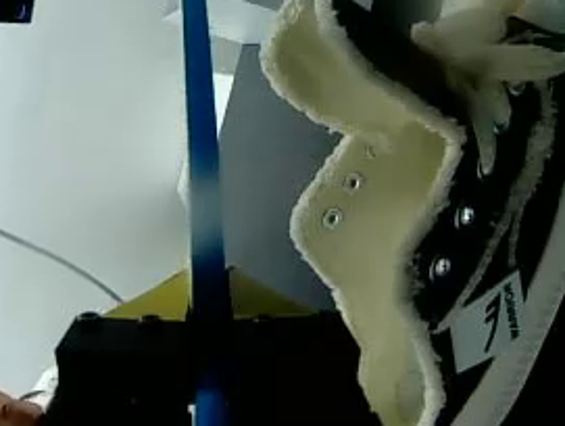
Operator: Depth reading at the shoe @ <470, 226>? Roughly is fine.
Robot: 14 centimeters
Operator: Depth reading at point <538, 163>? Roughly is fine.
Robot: 15 centimeters
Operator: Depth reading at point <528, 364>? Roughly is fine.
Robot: 17 centimeters
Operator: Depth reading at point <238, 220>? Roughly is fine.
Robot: 57 centimeters
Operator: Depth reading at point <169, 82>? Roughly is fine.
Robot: 145 centimeters
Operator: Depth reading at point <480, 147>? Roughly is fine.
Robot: 14 centimeters
